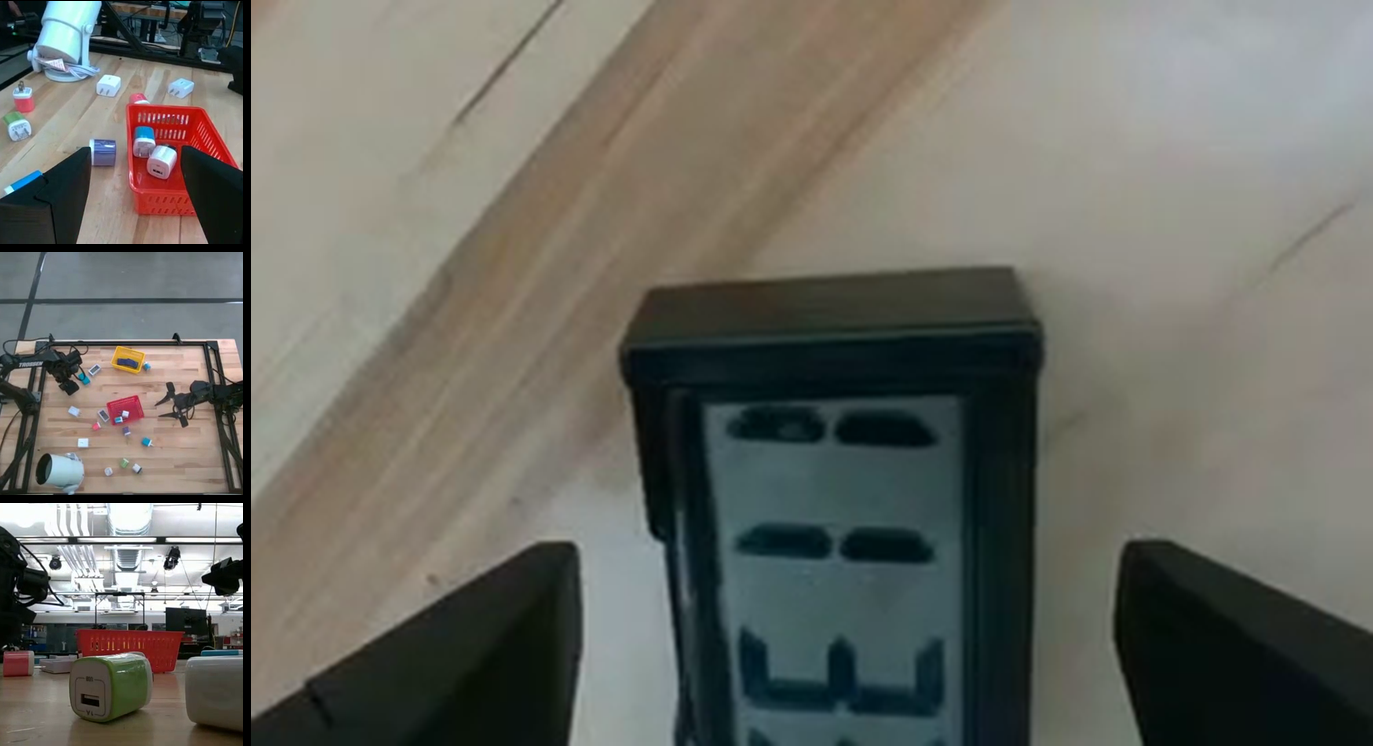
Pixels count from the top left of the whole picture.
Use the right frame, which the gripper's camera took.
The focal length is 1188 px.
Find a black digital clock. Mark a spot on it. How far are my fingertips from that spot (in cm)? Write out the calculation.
Where the fingertips would meet: pixel (862, 583), depth ≈ 11.0 cm
Black digital clock: pixel (837, 606), depth ≈ 9.7 cm
Ahead = object depth − fingertip depth = 9.7 − 11.0 = -1.3 cm
Right of the fingertips ≈ -0.3 cm
Down from the fingertips ≈ 0.0 cm
Total distance = √(ahead² + right² + down²) = √((-1.3)² + (-0.3)² + 0.0²) = 1.3 cm
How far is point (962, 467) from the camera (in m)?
0.092
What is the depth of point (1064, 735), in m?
0.123
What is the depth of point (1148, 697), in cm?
10.0
